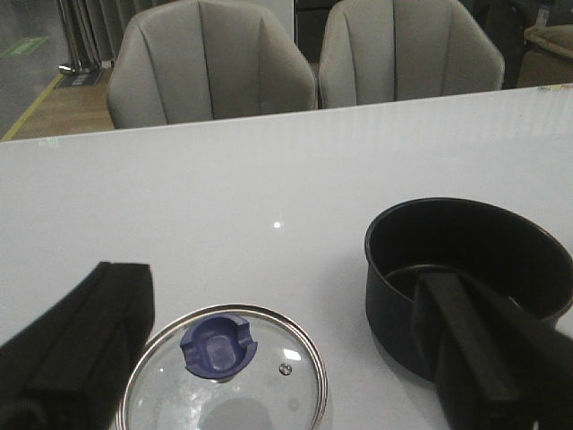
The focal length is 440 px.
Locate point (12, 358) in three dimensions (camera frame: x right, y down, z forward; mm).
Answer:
(-49, 29, 79)

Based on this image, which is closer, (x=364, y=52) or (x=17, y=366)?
(x=17, y=366)

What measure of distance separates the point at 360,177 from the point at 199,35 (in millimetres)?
650

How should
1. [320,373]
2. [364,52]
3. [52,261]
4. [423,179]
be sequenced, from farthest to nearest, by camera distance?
[364,52], [423,179], [52,261], [320,373]

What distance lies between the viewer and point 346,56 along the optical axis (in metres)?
1.13

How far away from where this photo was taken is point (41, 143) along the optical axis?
0.80 m

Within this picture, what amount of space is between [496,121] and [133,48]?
31.18 inches

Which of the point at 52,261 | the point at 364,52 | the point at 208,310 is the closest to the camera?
the point at 208,310

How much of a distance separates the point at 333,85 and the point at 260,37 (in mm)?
214

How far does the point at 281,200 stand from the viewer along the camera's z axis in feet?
2.07

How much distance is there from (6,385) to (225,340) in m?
0.30

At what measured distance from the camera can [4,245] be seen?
55.9 cm

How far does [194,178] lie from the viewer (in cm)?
68.9

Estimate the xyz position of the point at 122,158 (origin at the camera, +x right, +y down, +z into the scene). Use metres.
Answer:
(-0.278, -0.065, 0.749)

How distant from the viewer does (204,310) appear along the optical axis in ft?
1.45

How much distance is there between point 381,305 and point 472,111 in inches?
25.13

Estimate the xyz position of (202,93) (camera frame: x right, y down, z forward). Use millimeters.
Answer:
(-215, -264, 1131)

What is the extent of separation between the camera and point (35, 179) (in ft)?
2.28

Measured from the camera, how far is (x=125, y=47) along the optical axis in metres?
1.02

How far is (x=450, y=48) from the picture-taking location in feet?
3.84

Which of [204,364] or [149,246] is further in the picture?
[149,246]

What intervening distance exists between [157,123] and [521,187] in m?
0.80

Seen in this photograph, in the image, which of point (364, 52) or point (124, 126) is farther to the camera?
point (364, 52)
